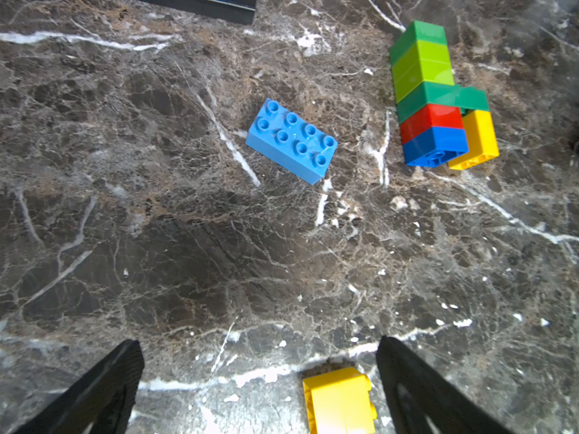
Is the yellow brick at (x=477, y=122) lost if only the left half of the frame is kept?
yes
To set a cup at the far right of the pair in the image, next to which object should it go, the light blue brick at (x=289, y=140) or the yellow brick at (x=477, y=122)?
the yellow brick
